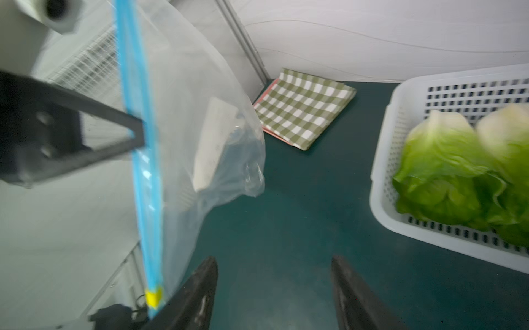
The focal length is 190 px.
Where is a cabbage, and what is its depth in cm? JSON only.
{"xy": [447, 165], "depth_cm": 23.2}
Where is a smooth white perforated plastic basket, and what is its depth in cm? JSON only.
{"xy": [472, 93], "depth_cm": 32.3}
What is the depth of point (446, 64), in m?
0.41
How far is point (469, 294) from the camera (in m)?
0.25
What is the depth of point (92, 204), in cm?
52.4
